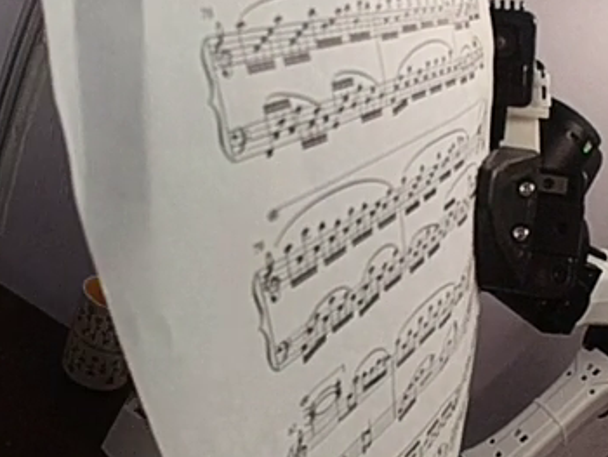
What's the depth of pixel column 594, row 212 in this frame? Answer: About 66.0 cm
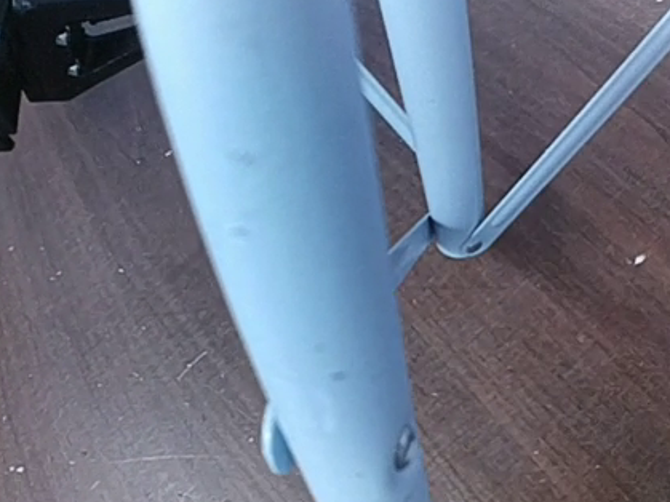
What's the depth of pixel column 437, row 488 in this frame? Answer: About 18.0 cm
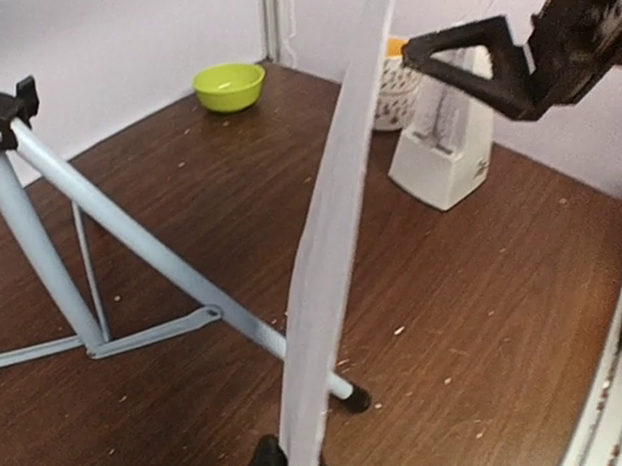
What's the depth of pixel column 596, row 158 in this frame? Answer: About 58.4 cm
